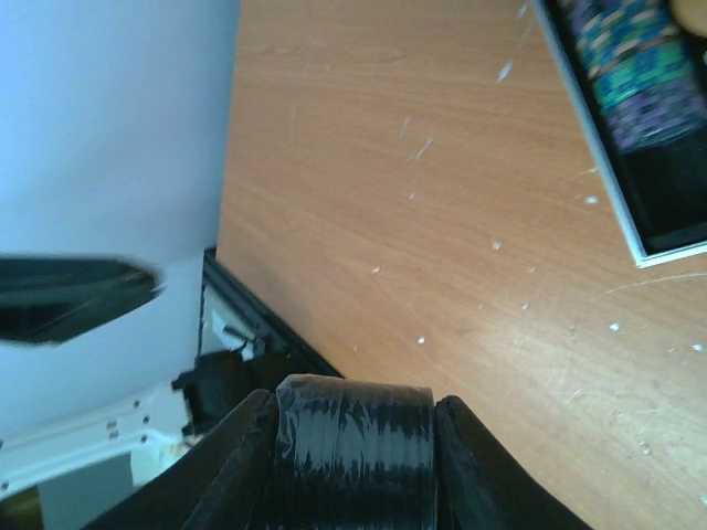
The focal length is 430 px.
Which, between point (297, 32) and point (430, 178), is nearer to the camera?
point (430, 178)

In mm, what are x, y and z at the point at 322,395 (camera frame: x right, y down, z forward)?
(-7, 28, 91)

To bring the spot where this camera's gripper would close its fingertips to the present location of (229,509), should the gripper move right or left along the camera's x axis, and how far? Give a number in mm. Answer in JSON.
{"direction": "left", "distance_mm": 19}

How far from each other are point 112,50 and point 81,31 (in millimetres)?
36

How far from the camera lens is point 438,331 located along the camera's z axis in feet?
1.22

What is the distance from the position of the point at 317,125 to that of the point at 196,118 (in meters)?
0.28

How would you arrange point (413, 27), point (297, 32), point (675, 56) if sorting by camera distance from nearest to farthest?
1. point (675, 56)
2. point (413, 27)
3. point (297, 32)

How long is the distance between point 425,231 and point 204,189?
0.46m

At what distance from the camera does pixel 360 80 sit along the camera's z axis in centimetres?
41.0

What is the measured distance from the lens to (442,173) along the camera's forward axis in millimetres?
351

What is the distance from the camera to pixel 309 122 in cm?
47.8

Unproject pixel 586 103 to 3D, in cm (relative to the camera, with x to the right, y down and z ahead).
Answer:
(12.8, -8.8, 23.5)

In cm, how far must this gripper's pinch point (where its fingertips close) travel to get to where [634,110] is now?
20.5

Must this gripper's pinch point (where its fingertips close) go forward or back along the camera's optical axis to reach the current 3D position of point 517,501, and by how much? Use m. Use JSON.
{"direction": "back", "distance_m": 0.042}

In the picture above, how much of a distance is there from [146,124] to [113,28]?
0.12 metres

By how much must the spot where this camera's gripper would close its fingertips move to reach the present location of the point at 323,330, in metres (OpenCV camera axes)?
(-0.036, 0.046, 0.405)

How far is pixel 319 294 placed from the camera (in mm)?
497

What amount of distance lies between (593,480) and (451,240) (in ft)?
0.64

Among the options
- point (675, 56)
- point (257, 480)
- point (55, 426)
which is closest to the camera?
point (257, 480)

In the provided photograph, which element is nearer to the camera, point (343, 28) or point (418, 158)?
point (418, 158)

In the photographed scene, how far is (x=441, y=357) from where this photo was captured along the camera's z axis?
37.1 cm

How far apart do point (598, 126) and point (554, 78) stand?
2.46 inches

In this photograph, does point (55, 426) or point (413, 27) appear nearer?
point (413, 27)

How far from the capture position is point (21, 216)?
55.9cm

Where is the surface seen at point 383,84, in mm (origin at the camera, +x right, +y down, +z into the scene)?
(28, -161, 389)

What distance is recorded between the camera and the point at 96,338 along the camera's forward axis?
69.2 centimetres

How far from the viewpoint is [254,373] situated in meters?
0.49
